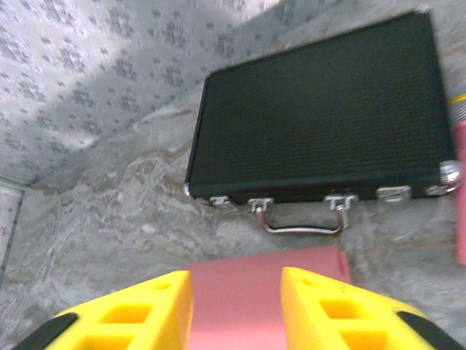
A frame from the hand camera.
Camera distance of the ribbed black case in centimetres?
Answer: 30.3
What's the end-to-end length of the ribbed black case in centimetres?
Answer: 28.7
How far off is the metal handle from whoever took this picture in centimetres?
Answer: 30.1
